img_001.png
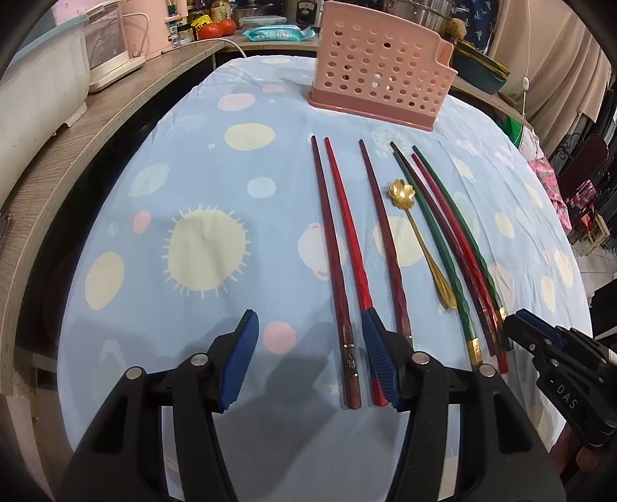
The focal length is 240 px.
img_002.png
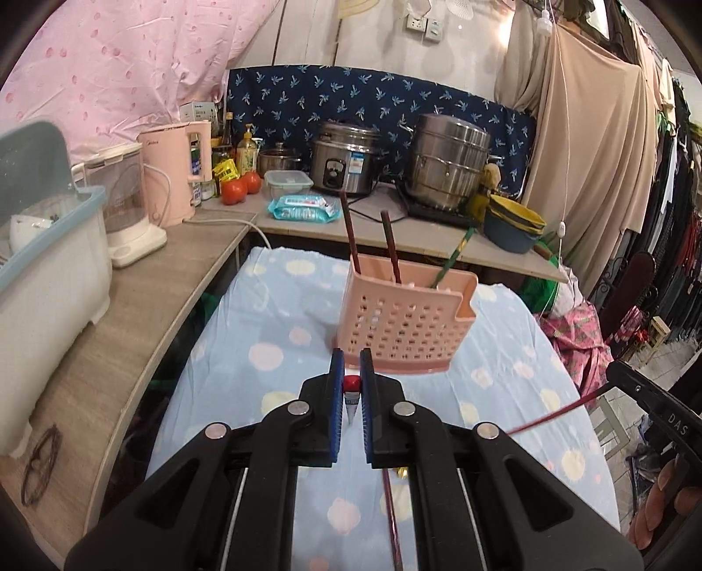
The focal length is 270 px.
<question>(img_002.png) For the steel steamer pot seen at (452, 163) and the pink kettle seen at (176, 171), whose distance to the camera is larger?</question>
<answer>steel steamer pot</answer>
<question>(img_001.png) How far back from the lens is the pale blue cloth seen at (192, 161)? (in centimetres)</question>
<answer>19.4</answer>
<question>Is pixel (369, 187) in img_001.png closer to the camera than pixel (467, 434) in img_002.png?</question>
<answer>No</answer>
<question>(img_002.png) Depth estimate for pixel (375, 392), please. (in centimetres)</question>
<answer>8.9</answer>
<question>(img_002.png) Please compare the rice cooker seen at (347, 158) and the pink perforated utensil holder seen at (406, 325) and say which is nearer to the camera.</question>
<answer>pink perforated utensil holder</answer>
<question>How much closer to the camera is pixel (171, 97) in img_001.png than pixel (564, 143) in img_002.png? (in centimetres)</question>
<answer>53.7</answer>
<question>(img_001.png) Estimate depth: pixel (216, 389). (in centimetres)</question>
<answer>6.3</answer>
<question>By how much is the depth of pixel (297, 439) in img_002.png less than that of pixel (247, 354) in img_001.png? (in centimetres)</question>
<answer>2.9</answer>
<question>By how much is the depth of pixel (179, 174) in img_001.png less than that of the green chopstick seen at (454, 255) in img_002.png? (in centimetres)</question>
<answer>16.8</answer>
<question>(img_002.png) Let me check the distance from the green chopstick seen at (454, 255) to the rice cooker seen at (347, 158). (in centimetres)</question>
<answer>63.2</answer>
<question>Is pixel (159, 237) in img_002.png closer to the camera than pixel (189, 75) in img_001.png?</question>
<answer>No</answer>
